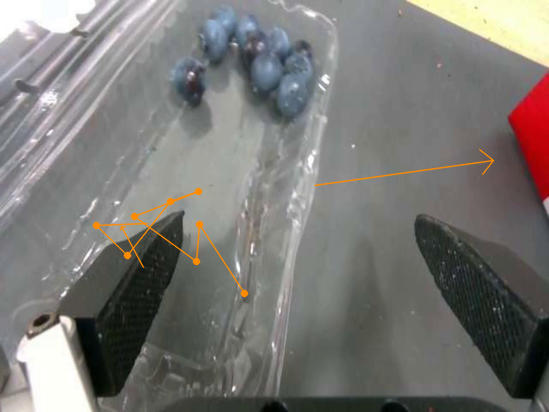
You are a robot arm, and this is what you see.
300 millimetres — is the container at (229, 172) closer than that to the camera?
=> Yes
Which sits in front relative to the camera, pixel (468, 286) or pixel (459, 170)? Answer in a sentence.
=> The closer one is pixel (468, 286).
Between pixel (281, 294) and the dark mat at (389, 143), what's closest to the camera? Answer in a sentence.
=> Pixel (281, 294) is closer to the camera.
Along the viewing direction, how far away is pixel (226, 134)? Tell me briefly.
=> About 167 millimetres from the camera.
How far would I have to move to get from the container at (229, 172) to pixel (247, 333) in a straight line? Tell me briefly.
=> Somewhere around 67 millimetres.
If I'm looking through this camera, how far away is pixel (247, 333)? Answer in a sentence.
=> Its depth is about 118 millimetres.
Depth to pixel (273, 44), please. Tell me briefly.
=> About 197 millimetres from the camera.
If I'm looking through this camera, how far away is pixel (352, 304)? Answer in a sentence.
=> I'd say 134 millimetres.
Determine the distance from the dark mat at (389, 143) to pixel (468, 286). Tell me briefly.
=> Straight line: 117 millimetres.
